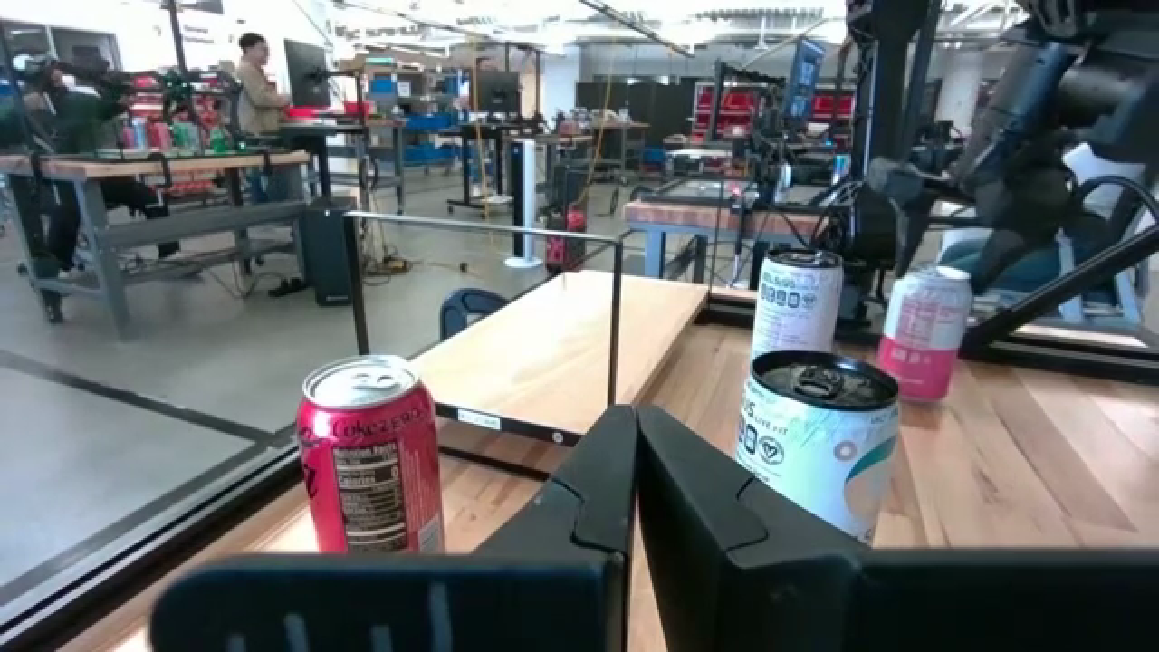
The pale can at (819, 408) vs the white-and-pink can at (931, 299), which is nearer the lens? Reply in plain English. Answer: The pale can, I think.
Report the longest visible dimension of the white-and-pink can at (931, 299). Reply in plain English. Answer: It's about 12.9 cm long.
distance from camera to the red can at (368, 444)? Reply in plain English. Answer: That's 26.4 cm.
